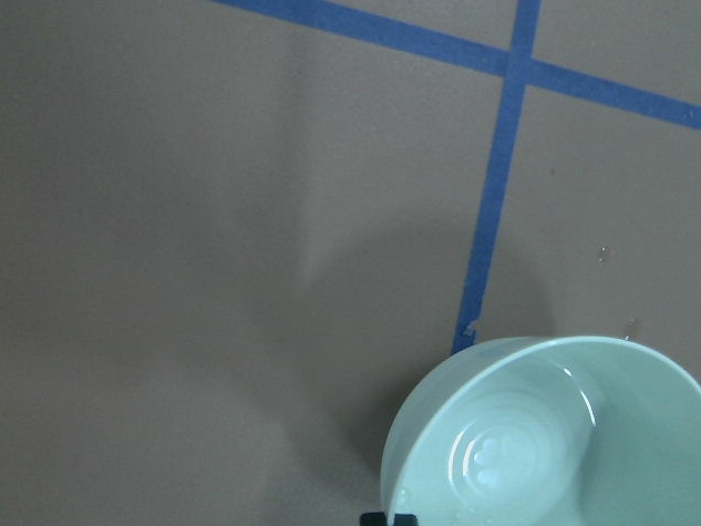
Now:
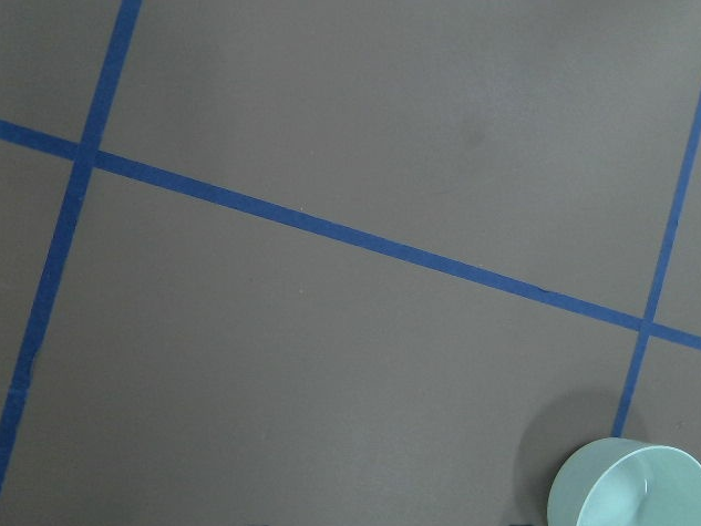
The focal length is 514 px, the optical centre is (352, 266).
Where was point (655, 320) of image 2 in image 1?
[534, 54]
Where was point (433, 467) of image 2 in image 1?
[79, 372]
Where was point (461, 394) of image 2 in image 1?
[113, 220]
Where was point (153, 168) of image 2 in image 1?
out of view
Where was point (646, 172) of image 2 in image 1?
out of view
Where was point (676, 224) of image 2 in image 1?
out of view
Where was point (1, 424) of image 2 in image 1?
out of view
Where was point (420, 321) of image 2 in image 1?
out of view
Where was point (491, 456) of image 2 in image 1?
[209, 341]
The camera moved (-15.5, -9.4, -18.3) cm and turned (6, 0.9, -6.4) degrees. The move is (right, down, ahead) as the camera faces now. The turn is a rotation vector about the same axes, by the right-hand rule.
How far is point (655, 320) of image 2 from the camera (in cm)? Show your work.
In image 1: (534, 54)
Lens distortion: small
Corrected for the turn = (534, 54) rotated by (-6, -0.9, 6.4) degrees = (538, 135)
Shift in y = 135 - 320 = -185 px
Pixels from centre = 135 - 266 = -131 px
Depth = (focal length * move down - pixels from centre * move ahead) / shift = (514 * (-9.4) - (-131) * (-18.3)) / (-185) = (-4831.6 - 2397.3) / (-185) = -7228.9 / (-185) = 39.1 cm
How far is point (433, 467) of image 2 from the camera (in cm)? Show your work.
In image 1: (79, 372)
Lens distortion: small
Corrected for the turn = (79, 372) rotated by (-6, -0.9, 6.4) degrees = (48, 398)
Shift in x = 48 - 433 = -385 px
Pixels from centre = 48 - 352 = -304 px
Depth = (focal length * move right - pixels from centre * move ahead) / shift = (514 * (-15.5) - (-304) * (-18.3)) / (-385) = (-7967 - 5563.2) / (-385) = -13530.2 / (-385) = 35.1 cm
